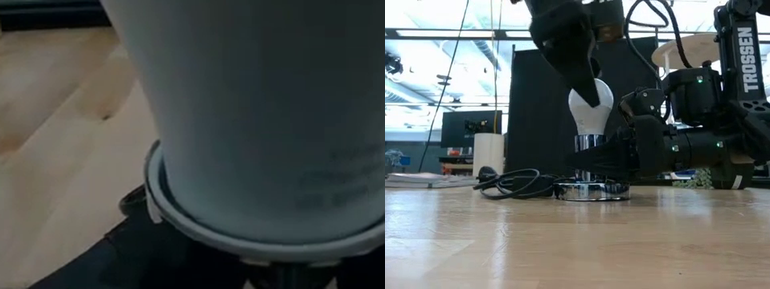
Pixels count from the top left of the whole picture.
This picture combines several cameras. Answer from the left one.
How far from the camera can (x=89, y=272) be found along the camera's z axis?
0.064 m

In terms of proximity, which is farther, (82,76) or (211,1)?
(82,76)

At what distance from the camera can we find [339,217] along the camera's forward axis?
6.8 cm

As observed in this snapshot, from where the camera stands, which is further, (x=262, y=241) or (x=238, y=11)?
(x=262, y=241)

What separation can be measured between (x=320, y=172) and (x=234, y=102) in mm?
17

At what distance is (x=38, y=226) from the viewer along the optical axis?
0.621 feet

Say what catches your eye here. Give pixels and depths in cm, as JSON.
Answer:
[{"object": "collar", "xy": [288, 250], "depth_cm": 6.7}]

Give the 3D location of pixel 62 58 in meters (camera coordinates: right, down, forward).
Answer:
(-0.126, -0.084, 0.423)

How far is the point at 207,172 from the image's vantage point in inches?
2.65

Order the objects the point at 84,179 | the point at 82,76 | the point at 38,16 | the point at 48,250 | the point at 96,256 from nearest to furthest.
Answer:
the point at 96,256 < the point at 48,250 < the point at 84,179 < the point at 82,76 < the point at 38,16

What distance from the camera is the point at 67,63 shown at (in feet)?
1.322

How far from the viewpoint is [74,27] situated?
544 mm

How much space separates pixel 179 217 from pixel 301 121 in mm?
29

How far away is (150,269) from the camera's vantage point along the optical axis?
0.068m

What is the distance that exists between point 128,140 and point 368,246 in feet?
0.653

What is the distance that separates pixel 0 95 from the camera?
343 mm

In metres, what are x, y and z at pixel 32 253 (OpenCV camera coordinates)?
(-0.062, 0.042, 0.175)
